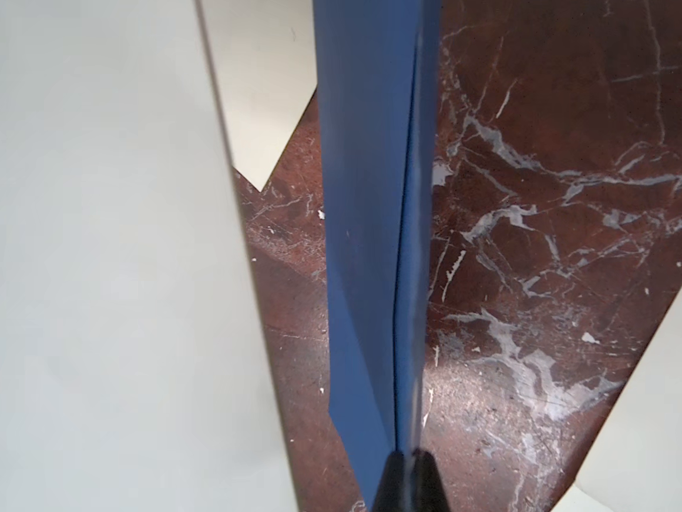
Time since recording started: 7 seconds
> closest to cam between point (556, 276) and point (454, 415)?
point (556, 276)
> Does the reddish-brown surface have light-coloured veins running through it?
Yes, pale grey and whitish veins run across it.
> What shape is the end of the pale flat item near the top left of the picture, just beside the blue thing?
A pointed corner
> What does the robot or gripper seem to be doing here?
It seems to be handling flat, paper-like items over a marbled surface.
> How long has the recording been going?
7 seconds
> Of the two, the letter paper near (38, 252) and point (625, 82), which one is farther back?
point (625, 82)
